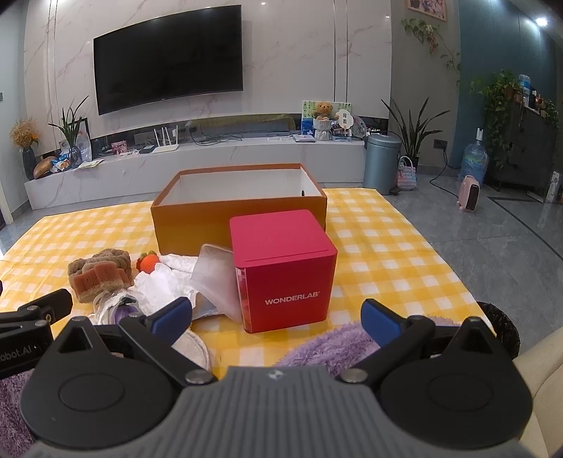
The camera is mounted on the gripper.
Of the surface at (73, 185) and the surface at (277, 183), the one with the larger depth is the surface at (73, 185).
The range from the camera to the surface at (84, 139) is 1.7 m.
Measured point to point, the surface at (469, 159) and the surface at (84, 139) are 3.5 m apart.
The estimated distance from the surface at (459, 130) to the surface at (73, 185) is 3.5 m.
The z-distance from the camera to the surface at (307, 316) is 0.3 m.
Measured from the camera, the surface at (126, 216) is 0.6 m away.
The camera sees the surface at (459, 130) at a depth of 1.9 m.
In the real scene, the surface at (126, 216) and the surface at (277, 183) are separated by 0.4 m, point to point.
